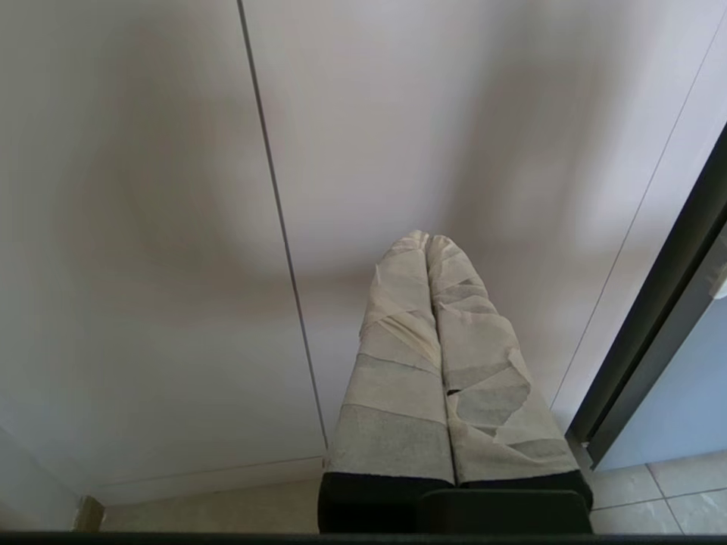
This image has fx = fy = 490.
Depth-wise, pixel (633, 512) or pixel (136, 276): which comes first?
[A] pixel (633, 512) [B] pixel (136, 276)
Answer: B
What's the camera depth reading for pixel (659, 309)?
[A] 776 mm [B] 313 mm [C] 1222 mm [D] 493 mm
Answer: A
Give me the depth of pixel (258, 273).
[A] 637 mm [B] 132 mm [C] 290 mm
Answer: A
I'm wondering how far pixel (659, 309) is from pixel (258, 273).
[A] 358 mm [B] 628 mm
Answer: B
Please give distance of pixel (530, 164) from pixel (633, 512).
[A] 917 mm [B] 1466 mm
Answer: A
